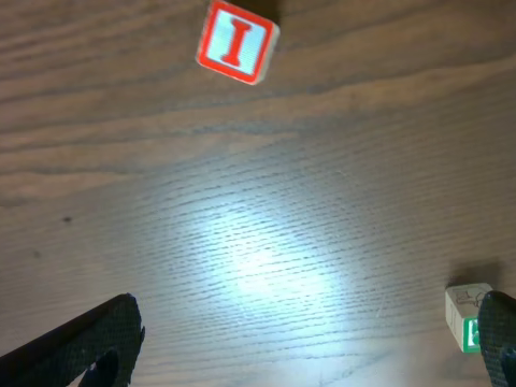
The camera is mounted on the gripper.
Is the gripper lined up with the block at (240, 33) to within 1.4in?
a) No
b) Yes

a

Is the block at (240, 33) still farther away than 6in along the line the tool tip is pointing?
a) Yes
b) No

b

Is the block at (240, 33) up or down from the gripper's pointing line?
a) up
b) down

a

